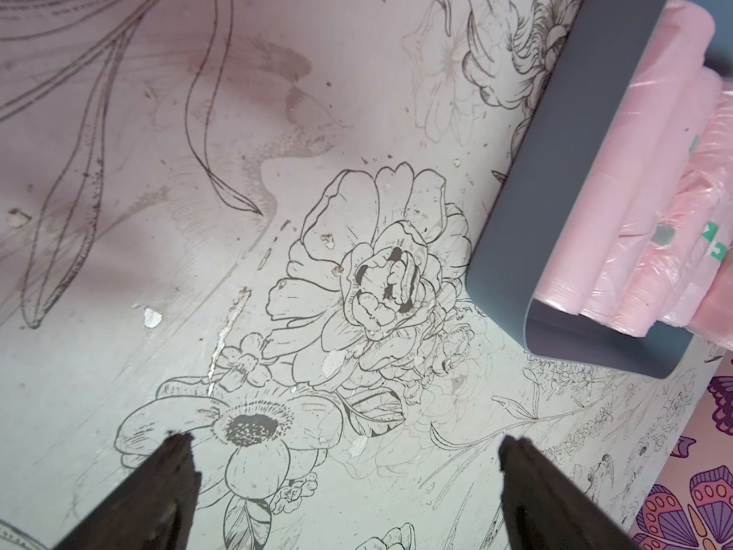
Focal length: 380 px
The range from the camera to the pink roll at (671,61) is 6.3 inches.
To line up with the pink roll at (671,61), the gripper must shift right.
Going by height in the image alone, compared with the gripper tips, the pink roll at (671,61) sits higher.
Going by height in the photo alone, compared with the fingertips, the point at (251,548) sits lower.
